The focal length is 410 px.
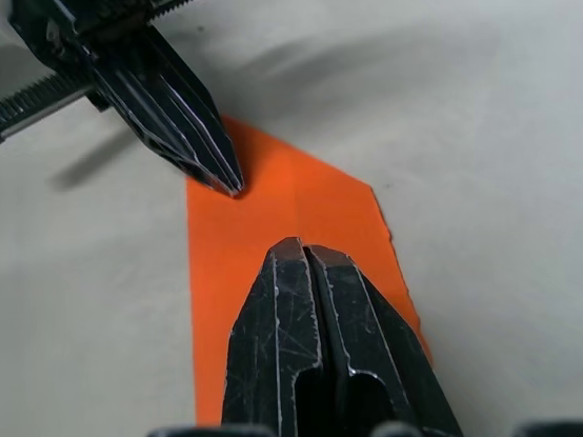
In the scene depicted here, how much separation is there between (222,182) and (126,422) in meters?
0.084

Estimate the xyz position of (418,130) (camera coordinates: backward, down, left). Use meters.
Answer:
(-0.164, -0.035, -0.050)

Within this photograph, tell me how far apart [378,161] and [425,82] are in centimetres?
4.7

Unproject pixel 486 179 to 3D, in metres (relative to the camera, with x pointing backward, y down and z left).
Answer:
(-0.148, -0.014, -0.070)

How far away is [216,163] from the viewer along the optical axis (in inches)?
6.06

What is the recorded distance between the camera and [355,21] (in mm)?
198

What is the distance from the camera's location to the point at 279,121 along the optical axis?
174 mm

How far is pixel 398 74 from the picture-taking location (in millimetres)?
180

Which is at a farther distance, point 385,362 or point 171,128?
point 171,128

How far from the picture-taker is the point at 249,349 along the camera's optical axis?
0.065 meters

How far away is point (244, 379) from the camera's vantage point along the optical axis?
0.061 meters

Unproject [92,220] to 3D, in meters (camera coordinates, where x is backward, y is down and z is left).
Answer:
(-0.159, 0.001, 0.078)

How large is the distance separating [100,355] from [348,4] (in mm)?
191

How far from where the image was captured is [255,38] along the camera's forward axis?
201 mm

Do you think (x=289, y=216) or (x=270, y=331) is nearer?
(x=270, y=331)

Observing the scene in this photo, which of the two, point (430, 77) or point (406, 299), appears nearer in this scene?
point (406, 299)

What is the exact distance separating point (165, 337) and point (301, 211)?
0.208 ft

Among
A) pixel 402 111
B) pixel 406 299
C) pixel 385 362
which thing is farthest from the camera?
pixel 402 111

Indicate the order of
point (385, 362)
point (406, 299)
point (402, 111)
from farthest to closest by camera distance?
point (402, 111) > point (406, 299) > point (385, 362)

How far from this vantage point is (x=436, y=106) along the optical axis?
0.168 m

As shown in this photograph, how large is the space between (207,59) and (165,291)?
0.119 metres

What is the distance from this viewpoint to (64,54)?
0.148 meters

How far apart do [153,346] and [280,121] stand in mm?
101
